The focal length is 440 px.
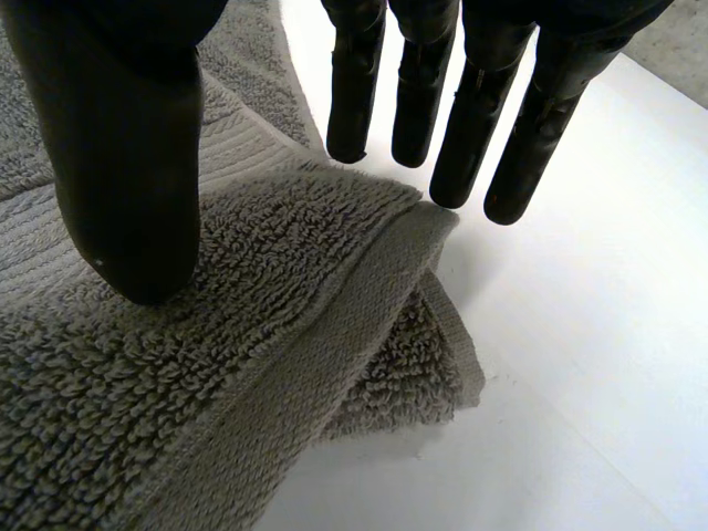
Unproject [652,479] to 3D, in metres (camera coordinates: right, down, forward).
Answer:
(0.107, 0.077, 0.152)

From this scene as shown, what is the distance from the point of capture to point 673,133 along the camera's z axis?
0.405 metres

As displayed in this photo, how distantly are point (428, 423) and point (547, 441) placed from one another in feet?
0.148

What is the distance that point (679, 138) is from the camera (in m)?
0.401

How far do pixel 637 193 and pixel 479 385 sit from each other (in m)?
0.226

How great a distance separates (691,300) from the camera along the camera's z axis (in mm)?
229

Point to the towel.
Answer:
(167, 388)

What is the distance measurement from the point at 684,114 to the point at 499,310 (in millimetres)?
447

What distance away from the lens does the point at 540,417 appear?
0.151 m

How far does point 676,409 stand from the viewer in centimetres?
17.7

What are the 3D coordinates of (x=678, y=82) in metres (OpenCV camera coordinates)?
(0.390, -0.213, 0.512)

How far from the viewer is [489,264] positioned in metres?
0.192

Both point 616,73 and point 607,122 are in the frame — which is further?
point 616,73

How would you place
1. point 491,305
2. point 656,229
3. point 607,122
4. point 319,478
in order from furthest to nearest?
point 607,122 → point 656,229 → point 491,305 → point 319,478

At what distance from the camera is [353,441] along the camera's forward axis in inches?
4.87

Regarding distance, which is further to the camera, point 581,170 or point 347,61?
point 581,170

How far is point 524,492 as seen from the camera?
13.3 cm
